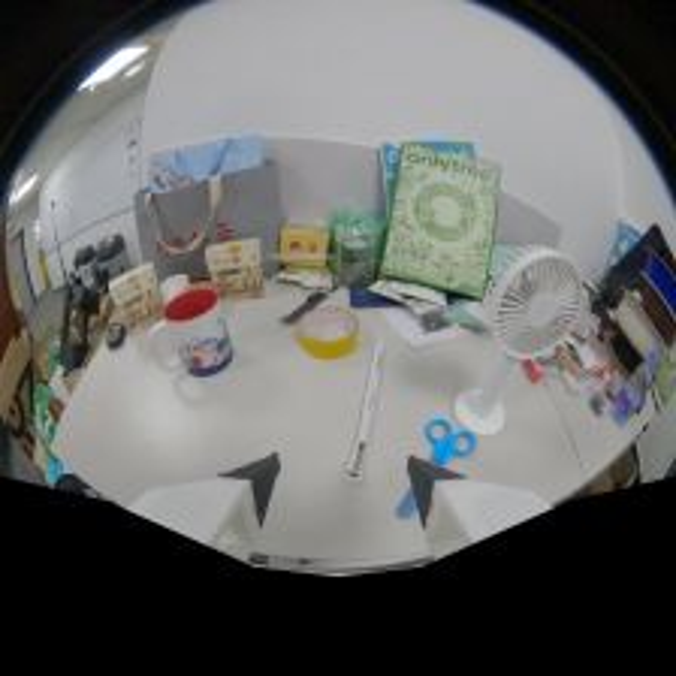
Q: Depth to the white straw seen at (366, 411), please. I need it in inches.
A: Approximately 11.1in.
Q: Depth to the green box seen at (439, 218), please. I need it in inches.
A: Approximately 16.7in.
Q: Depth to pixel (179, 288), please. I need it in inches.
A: Approximately 16.0in.
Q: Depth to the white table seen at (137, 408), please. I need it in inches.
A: Approximately 10.6in.
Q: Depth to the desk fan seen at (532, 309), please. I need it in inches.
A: Approximately 7.1in.
